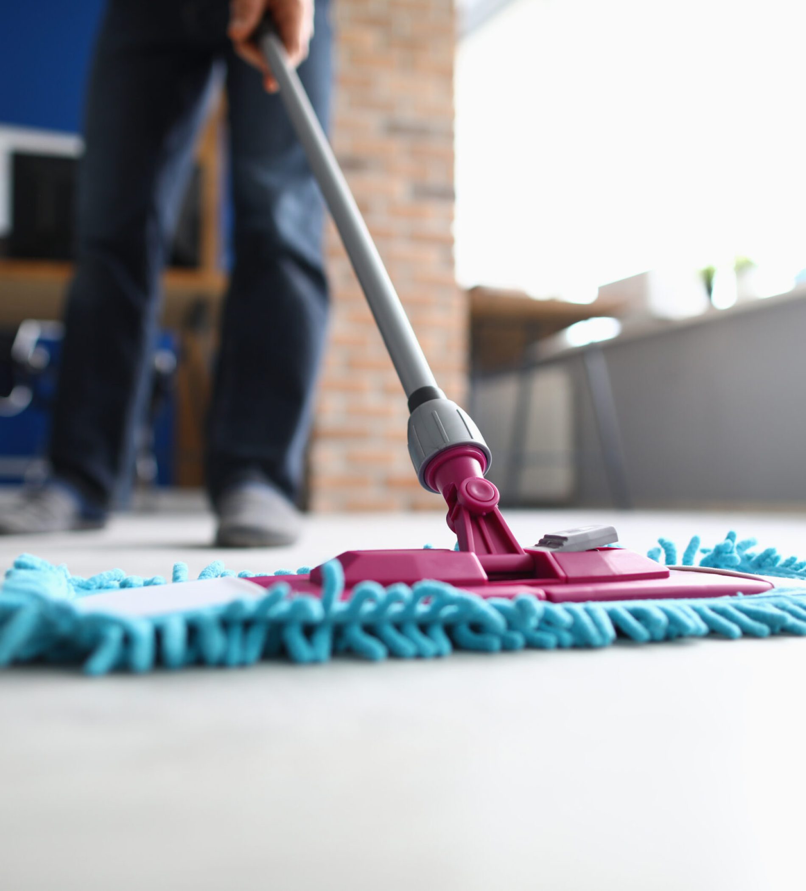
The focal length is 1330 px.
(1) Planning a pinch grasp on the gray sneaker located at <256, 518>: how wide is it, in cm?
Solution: ~11.2 centimetres
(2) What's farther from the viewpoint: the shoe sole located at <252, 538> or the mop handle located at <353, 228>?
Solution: the shoe sole
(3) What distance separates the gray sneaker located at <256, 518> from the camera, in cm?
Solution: ~176.7 centimetres
